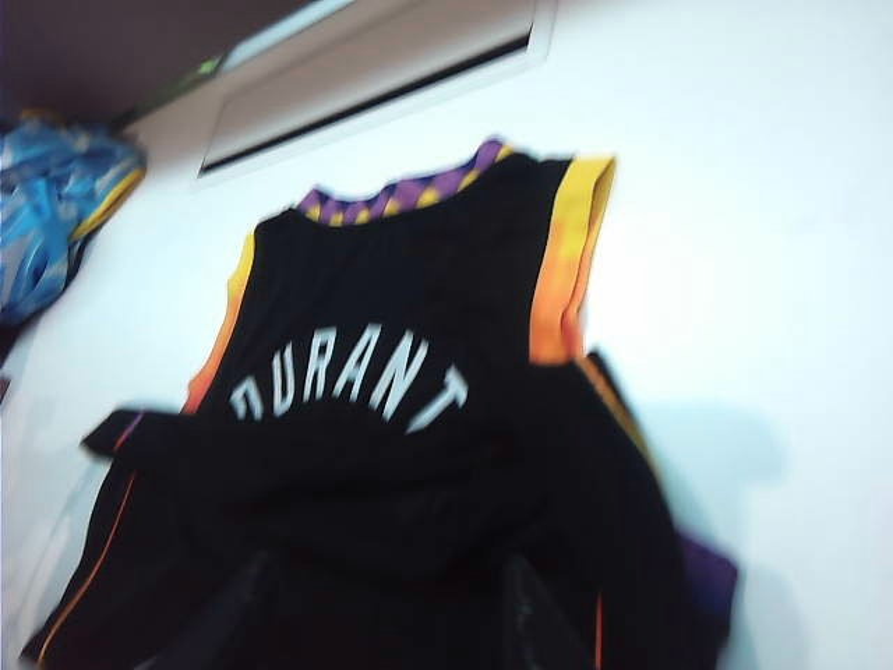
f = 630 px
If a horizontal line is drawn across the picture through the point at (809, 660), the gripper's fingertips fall above it.
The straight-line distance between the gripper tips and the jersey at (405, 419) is 22.9 centimeters.
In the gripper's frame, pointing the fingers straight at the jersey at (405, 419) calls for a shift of 2.0 centimeters left and 12.5 centimeters down.
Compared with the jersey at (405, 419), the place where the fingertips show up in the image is lower.
